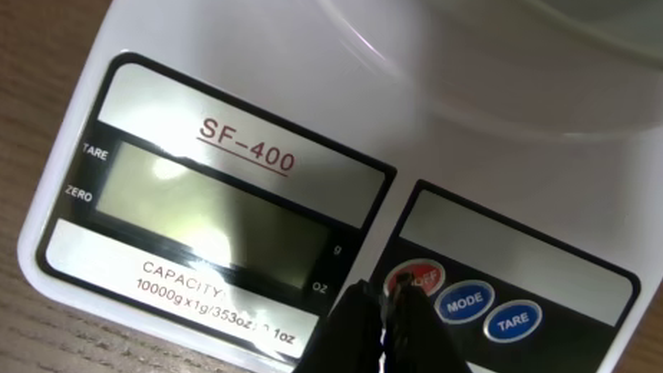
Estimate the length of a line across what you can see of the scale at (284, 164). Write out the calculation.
Actual size ≈ 15.0 cm
Opposite edges: (92, 48), (658, 282)
Size in pixels = sqrt((658 - 92)^2 + (282 - 48)^2) = 612 px
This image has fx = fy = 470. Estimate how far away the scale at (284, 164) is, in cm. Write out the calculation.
Depth = focal length * actual size / size in pixels = 470 * 15.0 / 612 = 11.5 cm
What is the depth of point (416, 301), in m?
0.086
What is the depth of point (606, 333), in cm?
12.4
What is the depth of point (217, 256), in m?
0.110
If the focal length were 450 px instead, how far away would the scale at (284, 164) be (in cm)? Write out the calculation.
Depth = focal length * actual size / size in pixels = 450 * 15.0 / 612 = 11.0 cm
